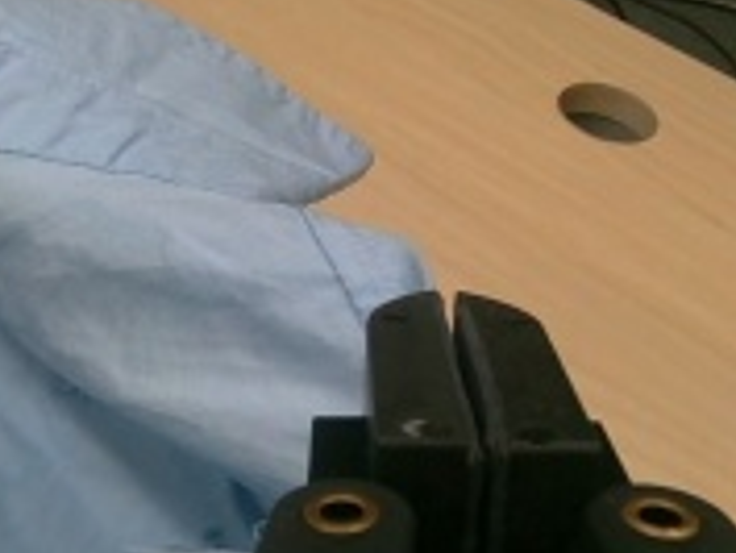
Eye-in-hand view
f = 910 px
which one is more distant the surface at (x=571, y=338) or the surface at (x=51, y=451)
the surface at (x=571, y=338)
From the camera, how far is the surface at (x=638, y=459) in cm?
roughly 29.7 centimeters
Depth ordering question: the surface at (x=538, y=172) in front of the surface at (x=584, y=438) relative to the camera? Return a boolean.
false
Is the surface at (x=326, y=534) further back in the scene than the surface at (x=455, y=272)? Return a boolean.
false
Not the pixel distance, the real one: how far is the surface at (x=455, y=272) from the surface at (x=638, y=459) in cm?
roughly 9.8 centimeters
